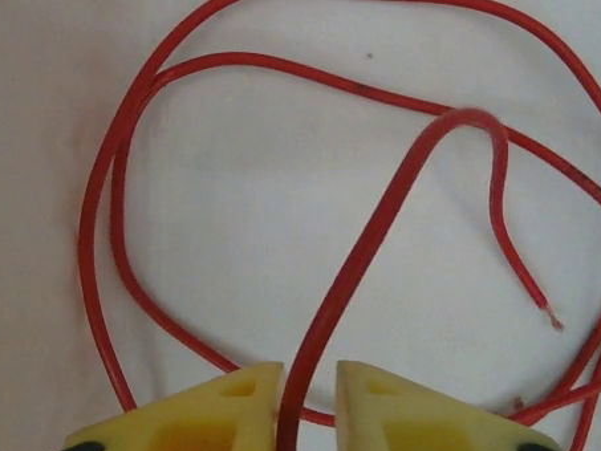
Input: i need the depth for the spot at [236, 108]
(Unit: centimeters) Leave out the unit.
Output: 13.2
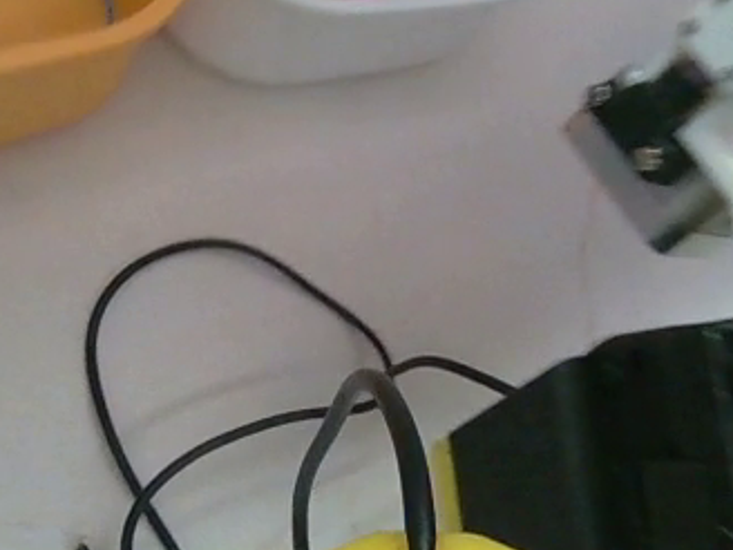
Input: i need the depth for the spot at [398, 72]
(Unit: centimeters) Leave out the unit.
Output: 36.8
